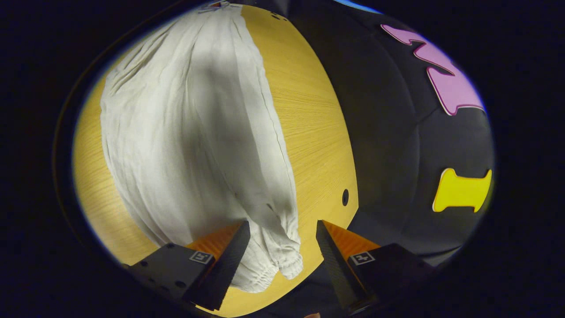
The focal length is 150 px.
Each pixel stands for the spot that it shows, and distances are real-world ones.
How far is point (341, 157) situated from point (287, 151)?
22.8cm

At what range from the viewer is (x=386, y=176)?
413mm

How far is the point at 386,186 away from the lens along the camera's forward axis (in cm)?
42.2

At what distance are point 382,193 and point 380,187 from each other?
0.101 ft

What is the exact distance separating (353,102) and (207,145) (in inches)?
18.65

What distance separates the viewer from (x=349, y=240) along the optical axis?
3.48 inches

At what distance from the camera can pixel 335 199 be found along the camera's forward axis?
1.062ft

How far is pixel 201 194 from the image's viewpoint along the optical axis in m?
0.110

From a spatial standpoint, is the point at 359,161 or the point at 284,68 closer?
the point at 284,68

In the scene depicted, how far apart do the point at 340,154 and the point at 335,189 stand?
0.114 metres

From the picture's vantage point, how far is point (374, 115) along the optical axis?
0.368m

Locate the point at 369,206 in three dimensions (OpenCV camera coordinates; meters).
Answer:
(0.379, 0.218, 0.510)

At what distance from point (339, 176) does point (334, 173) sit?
0.039m

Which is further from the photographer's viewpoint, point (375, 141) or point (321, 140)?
point (375, 141)

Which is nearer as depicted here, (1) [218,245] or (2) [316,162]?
(1) [218,245]

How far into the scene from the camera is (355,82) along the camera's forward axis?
35.7 cm

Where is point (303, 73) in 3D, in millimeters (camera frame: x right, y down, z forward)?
(49, -253, 287)

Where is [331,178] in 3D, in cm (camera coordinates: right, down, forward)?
(11.1, 4.1, 31.2)

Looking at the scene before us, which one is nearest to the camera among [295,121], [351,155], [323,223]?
[323,223]

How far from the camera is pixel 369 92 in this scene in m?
0.342

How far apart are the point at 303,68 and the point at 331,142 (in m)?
0.240

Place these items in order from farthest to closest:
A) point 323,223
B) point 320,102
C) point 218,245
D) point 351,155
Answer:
1. point 351,155
2. point 320,102
3. point 323,223
4. point 218,245

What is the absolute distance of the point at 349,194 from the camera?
0.428 meters
